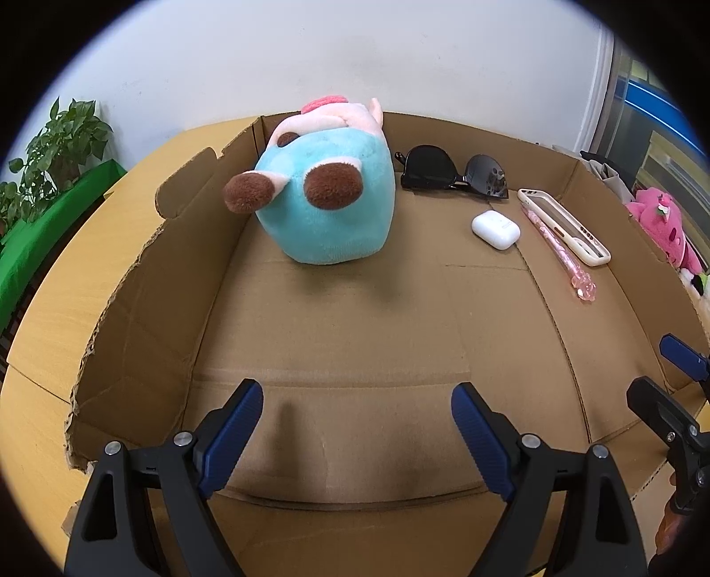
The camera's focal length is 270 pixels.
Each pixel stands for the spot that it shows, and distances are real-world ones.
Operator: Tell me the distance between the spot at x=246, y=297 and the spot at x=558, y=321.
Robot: 25.0 centimetres
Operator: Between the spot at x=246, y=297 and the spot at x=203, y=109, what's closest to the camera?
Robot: The spot at x=246, y=297
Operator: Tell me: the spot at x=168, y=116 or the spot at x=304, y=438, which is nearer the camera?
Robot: The spot at x=304, y=438
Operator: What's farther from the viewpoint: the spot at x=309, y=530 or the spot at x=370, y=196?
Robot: The spot at x=370, y=196
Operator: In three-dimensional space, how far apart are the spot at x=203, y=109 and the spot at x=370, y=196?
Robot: 75.9 centimetres
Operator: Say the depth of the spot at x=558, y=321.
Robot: 18.2 centimetres
